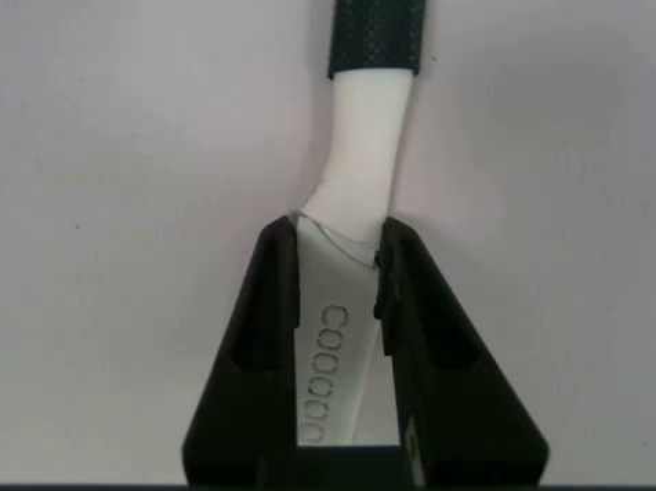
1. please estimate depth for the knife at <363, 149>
12 cm
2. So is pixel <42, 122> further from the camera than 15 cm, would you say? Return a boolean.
False
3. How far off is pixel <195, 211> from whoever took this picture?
13 cm
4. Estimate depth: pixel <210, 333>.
13 cm
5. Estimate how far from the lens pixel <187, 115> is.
12 cm
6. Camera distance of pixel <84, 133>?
12 cm
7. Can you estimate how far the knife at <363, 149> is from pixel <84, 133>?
8 cm
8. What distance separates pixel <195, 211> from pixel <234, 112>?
3 cm
